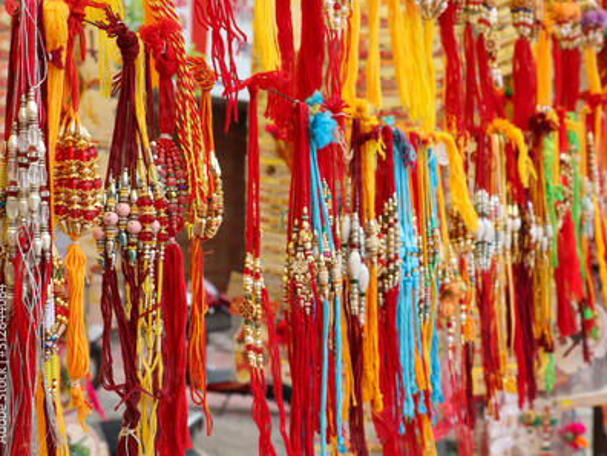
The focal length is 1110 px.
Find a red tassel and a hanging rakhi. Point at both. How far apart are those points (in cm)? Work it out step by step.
Red tassel: at (173, 356), depth ≈ 110.4 cm
Hanging rakhi: at (388, 294), depth ≈ 134.3 cm
Offset in the image plane ≈ 22.3 cm
Depth offset = 134.3 − 110.4 = 23.9 cm
Straight-line distance = √(offset in the image plane² + depth offset²) = √(22.3² + 23.9²) = 32.7 cm
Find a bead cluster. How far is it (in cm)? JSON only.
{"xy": [25, 189], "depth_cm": 98.2}
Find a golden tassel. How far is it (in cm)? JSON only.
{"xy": [77, 329], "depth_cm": 104.4}
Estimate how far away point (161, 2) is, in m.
1.095
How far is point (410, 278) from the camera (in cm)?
136.5
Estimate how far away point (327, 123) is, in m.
1.223
